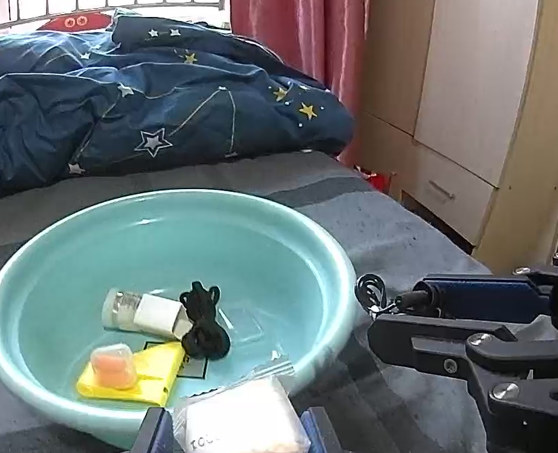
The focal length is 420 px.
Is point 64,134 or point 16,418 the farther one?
point 64,134

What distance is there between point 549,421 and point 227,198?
1.135 ft

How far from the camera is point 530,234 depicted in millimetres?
1220

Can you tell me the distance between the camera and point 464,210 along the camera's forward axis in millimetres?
1153

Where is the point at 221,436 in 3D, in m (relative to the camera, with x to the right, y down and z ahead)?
(-0.015, 0.058, 0.104)

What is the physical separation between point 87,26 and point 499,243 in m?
1.785

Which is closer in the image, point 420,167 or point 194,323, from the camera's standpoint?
point 194,323

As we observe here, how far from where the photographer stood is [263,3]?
1180 mm

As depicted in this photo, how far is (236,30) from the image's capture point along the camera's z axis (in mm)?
1160

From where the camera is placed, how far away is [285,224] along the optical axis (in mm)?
365

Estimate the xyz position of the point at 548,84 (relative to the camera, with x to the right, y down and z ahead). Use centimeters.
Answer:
(72.3, -41.9, 90.8)

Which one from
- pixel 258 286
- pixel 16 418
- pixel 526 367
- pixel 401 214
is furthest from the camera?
pixel 401 214

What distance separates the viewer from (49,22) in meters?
1.468

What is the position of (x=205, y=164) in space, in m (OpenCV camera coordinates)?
(-0.122, -0.108, 0.699)

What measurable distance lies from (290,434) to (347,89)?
4.098ft

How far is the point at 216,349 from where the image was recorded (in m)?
0.326

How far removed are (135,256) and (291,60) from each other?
102.4cm

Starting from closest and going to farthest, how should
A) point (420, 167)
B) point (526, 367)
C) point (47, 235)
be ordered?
point (526, 367) < point (47, 235) < point (420, 167)

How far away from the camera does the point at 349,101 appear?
1250mm

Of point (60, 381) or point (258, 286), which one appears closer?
point (60, 381)

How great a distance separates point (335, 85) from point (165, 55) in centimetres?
64.8

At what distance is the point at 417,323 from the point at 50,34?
0.872 meters

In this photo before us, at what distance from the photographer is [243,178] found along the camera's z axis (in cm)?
65.9
